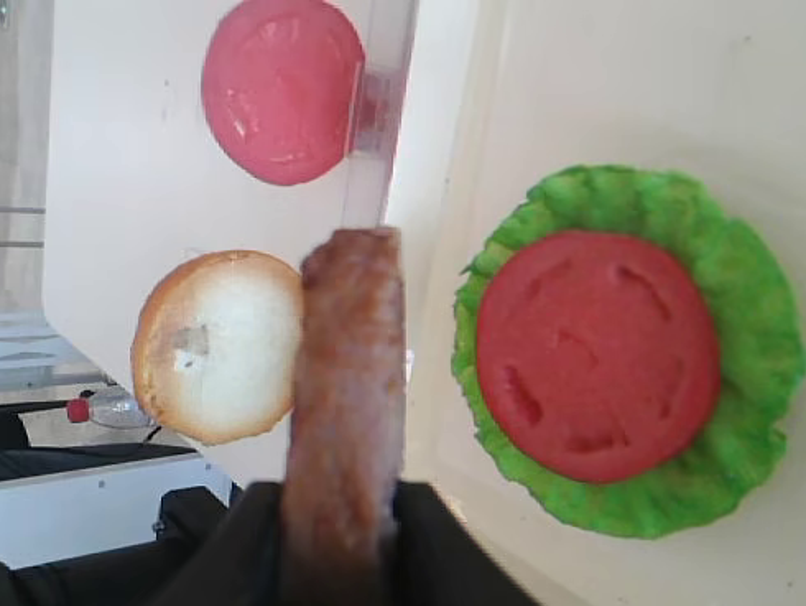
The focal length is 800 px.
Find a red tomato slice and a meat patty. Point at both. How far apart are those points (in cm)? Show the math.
Red tomato slice: at (596, 330), depth ≈ 25.4 cm
Meat patty: at (347, 412), depth ≈ 10.0 cm
Offset across the image ≈ 8.2 cm
Depth offset = 25.4 − 10.0 = 15.4 cm
Distance = √(offset across the image² + depth offset²) = √(8.2² + 15.4²) = 17.4 cm
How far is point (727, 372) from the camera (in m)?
0.231
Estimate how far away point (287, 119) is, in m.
0.347
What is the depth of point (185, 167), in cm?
52.0
